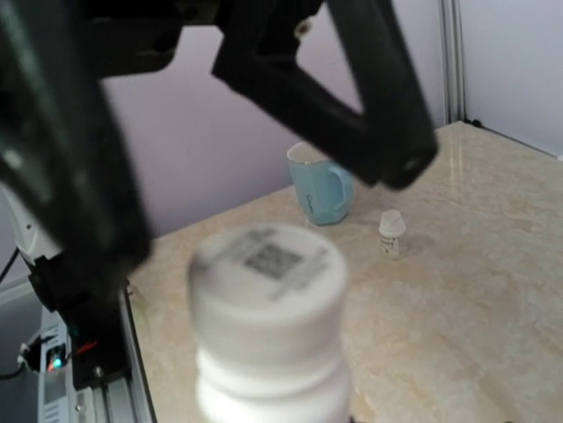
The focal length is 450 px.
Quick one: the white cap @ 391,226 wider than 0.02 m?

Yes.

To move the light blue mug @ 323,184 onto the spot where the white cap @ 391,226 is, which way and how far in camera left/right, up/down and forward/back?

0.078 m to the right, 0.055 m down, 0.063 m back.

